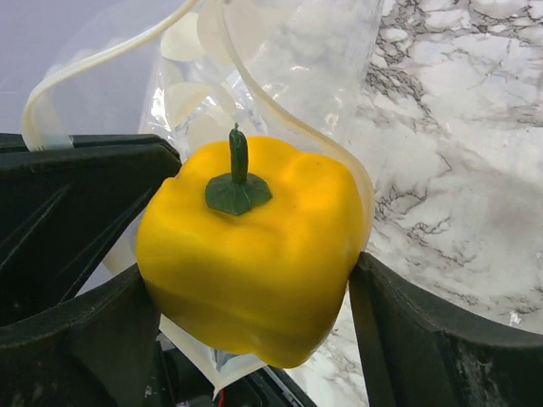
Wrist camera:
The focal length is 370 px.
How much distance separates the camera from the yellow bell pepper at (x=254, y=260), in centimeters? 10.2 centimeters
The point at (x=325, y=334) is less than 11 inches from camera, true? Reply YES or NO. YES
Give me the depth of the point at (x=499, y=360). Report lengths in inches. 1.9 inches
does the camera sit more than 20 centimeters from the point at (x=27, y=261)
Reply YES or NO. NO
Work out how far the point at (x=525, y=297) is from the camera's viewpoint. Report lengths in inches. 9.1 inches
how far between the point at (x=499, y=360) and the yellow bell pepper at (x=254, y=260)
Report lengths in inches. 2.5 inches
